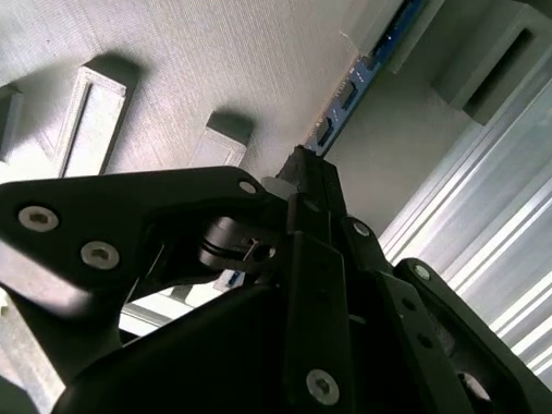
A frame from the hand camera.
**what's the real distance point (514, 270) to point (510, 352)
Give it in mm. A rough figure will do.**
about 119 mm

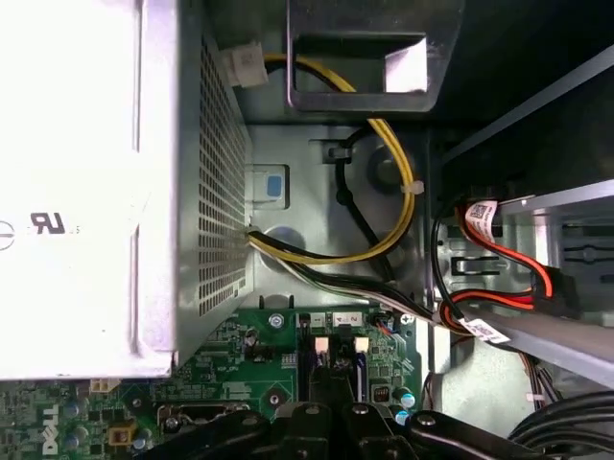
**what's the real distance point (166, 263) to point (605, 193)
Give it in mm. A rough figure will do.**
about 118 mm

